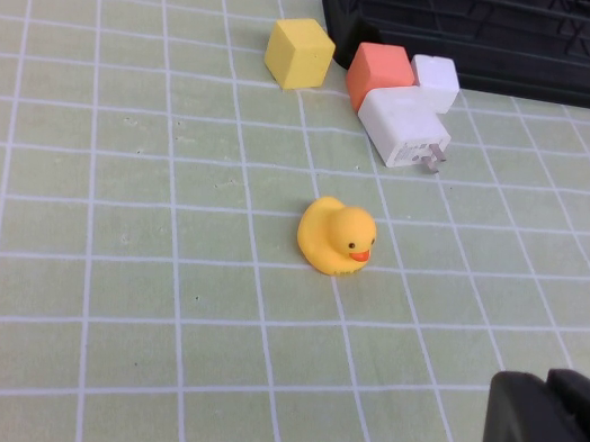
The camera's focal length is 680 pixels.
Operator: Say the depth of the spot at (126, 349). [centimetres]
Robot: 35.2 cm
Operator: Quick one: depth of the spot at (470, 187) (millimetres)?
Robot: 502 mm
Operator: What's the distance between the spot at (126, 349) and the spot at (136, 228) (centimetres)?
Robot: 8.1 cm
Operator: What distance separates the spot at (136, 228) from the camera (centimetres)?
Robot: 40.3 cm
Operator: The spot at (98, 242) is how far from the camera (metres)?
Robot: 0.390 m
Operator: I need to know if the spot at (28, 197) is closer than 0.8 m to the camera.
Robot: yes
